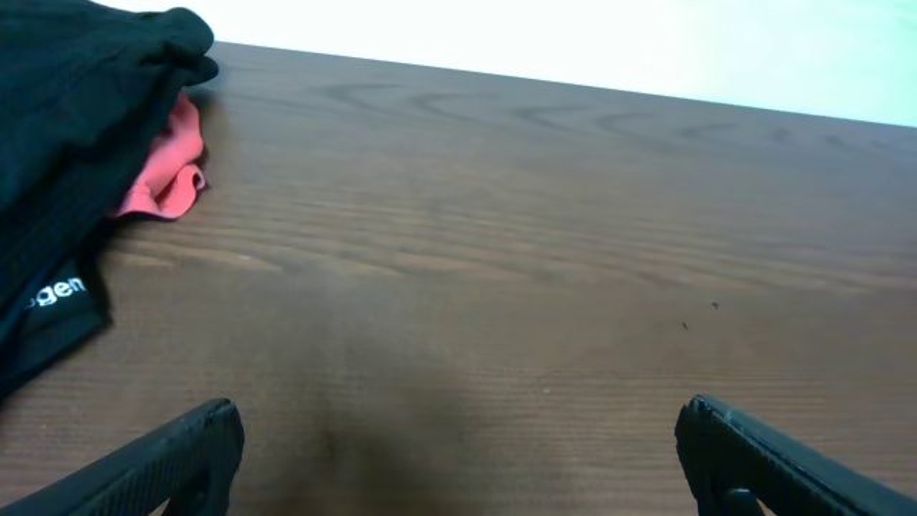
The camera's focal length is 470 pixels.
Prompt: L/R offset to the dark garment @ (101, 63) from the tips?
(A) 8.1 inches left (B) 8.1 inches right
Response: (A)

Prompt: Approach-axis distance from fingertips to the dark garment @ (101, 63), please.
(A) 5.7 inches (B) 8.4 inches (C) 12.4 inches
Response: (B)

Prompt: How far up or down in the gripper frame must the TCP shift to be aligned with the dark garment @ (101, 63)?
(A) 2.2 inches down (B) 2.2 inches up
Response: (B)

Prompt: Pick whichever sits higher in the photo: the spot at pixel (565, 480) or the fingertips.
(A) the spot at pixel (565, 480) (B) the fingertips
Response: (B)

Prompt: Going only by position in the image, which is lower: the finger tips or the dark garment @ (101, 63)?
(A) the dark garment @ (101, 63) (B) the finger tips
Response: (B)

